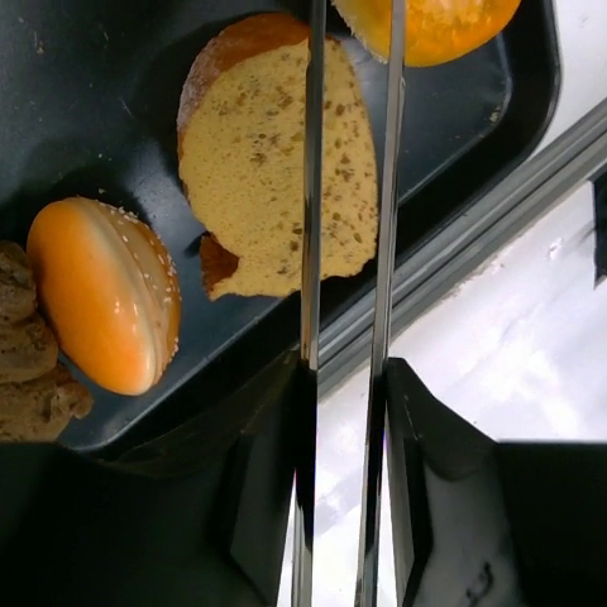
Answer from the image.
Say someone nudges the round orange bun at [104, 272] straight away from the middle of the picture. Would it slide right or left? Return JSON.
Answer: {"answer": "left"}
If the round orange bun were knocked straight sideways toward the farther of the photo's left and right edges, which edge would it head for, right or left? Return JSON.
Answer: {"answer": "right"}
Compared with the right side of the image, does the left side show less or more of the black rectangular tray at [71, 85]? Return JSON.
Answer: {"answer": "more"}
